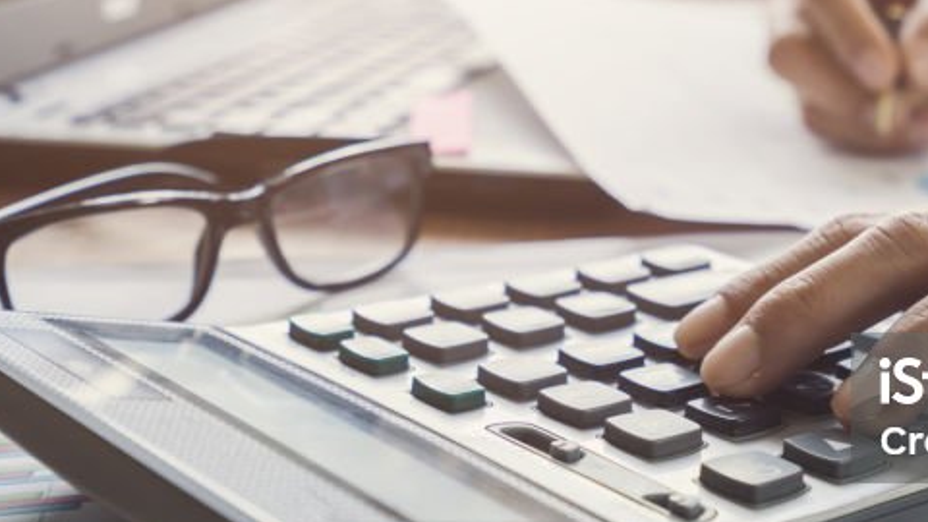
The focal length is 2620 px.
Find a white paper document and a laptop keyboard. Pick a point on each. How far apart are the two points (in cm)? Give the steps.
White paper document: at (731, 111), depth ≈ 72.4 cm
Laptop keyboard: at (310, 74), depth ≈ 73.8 cm
Offset in the image plane ≈ 11.9 cm
Depth offset = 73.8 - 72.4 = 1.4 cm
Straight-line distance = √(offset in the image plane² + depth offset²) = √(11.9² + 1.4²) = 12.0 cm
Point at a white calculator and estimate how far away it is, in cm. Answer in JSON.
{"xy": [463, 453], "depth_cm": 45.9}
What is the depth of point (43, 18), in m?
0.73
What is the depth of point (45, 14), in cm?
73.0
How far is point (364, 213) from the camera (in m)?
0.60
